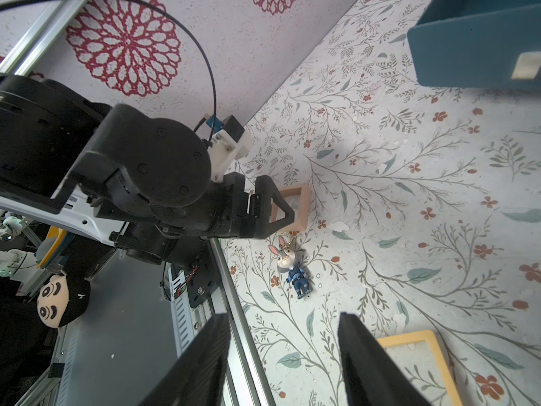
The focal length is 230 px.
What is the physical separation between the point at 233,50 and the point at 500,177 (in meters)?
0.61

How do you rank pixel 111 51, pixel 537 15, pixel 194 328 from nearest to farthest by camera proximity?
pixel 537 15 → pixel 194 328 → pixel 111 51

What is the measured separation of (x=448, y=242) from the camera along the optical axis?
229mm

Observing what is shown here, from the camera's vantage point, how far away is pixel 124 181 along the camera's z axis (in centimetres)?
14.5

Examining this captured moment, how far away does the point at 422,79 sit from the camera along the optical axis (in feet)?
0.79

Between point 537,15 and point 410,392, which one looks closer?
point 410,392

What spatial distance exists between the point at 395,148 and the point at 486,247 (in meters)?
0.16

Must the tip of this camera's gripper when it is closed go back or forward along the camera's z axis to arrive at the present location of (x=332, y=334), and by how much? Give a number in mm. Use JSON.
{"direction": "forward", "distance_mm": 162}

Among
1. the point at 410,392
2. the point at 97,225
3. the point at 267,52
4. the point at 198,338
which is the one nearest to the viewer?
the point at 410,392

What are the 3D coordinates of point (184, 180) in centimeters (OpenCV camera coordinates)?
(-6.0, -1.5, 16.2)

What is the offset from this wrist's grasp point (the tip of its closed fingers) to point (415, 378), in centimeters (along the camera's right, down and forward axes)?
(12.7, 10.0, 10.5)

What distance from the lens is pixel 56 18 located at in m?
0.43

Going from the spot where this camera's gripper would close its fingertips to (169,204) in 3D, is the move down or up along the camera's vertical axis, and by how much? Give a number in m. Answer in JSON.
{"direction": "up", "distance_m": 0.048}

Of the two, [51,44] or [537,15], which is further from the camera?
[51,44]

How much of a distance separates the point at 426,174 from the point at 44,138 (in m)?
0.37

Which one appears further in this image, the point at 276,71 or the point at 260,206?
the point at 276,71

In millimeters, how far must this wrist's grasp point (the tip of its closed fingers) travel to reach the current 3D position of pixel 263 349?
243

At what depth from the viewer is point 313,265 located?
30.9 centimetres

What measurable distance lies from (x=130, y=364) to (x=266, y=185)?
438mm

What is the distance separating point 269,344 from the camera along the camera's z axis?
29.8cm

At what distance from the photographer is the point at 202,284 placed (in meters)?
0.41

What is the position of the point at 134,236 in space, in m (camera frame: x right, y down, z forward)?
(-0.200, 0.045, 0.348)

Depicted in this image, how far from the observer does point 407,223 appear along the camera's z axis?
0.855ft

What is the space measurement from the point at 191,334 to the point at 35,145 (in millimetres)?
329

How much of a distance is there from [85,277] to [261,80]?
764mm

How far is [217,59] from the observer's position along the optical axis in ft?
1.94

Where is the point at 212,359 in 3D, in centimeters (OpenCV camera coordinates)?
(-2.0, 5.2, 8.3)
